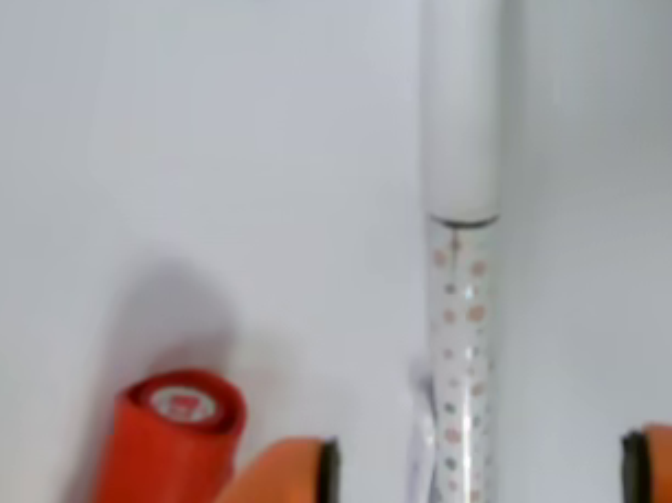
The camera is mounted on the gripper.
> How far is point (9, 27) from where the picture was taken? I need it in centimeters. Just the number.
8.8
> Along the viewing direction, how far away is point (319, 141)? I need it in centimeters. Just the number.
10.3
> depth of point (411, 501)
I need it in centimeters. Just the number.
13.3
